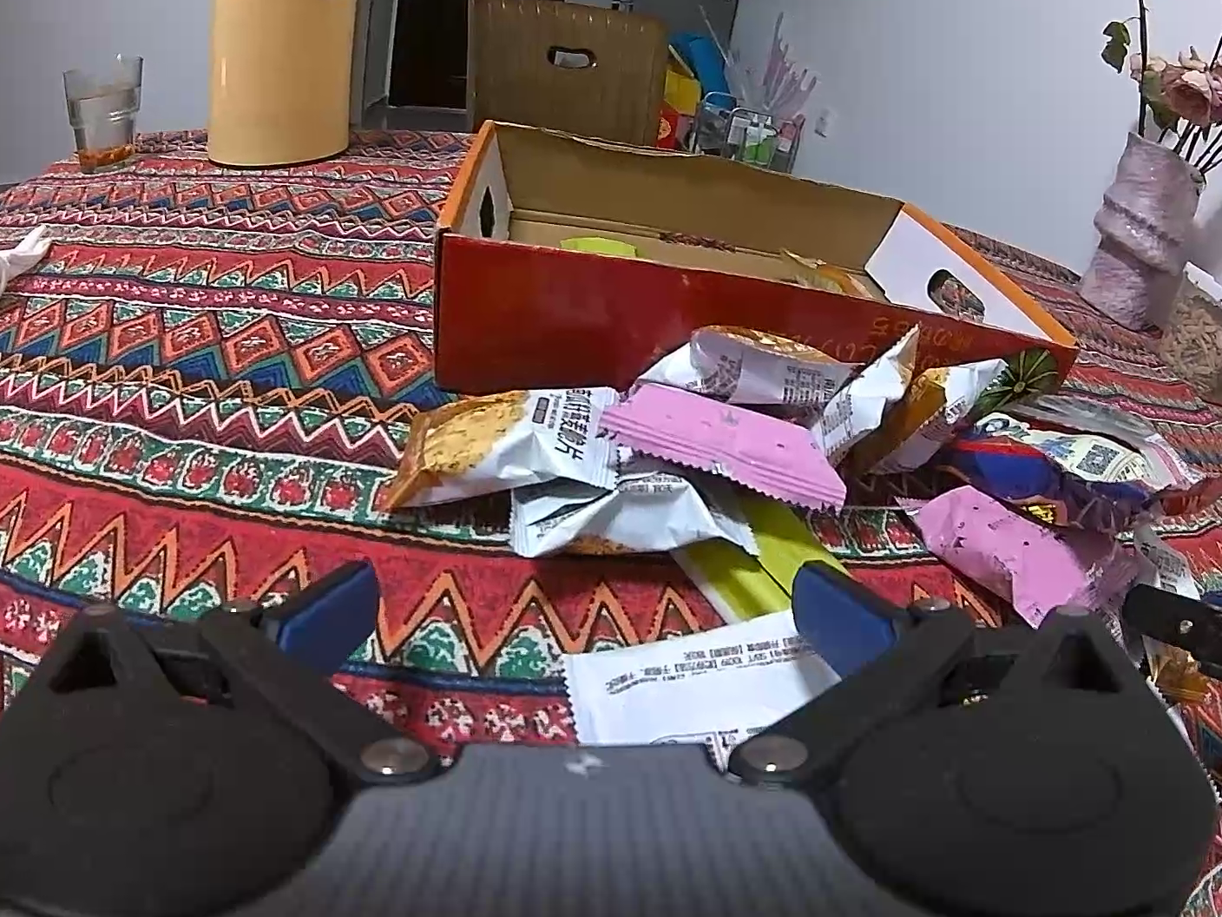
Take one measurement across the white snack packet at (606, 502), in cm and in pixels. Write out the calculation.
Real span ≈ 7.1 cm
Endpoints: (512, 504), (736, 500)
Span in the image = √((736 − 512)² + (504 − 500)²) = 224 px
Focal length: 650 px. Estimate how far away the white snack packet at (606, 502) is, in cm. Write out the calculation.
Depth = focal length × real span / span in the image = 650 × 7.1 / 224 = 20.6 cm
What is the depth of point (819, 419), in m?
0.223
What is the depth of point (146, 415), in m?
0.219
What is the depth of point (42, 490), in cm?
17.7
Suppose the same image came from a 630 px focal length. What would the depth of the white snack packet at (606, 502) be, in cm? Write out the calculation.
Depth = focal length × real span / span in the image = 630 × 7.1 / 224 = 20.0 cm
